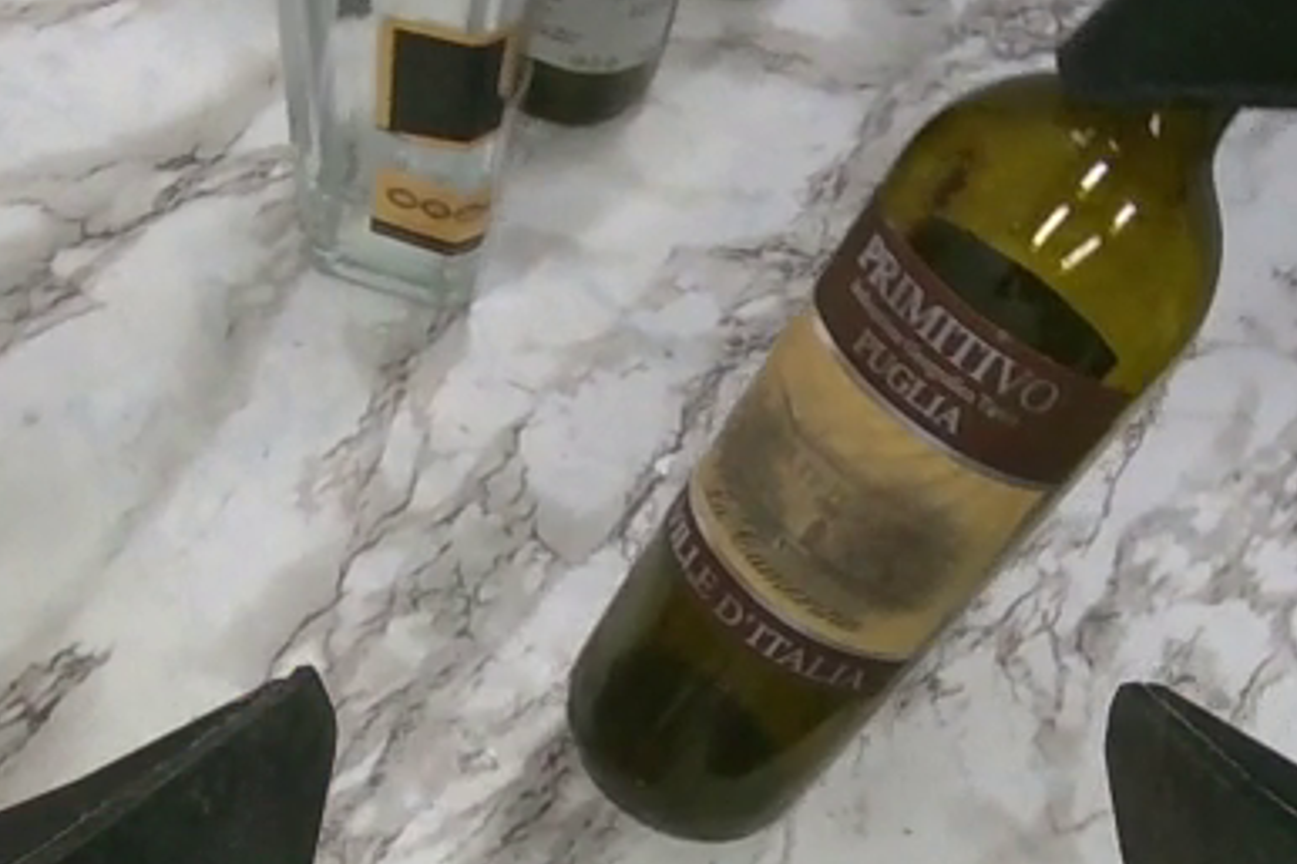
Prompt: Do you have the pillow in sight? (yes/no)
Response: No

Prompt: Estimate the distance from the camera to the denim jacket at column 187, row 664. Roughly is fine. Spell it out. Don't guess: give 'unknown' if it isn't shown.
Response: unknown

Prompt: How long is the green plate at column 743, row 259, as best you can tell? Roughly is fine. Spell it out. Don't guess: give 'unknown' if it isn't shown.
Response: unknown

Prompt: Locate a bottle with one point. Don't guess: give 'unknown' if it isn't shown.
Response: column 868, row 468

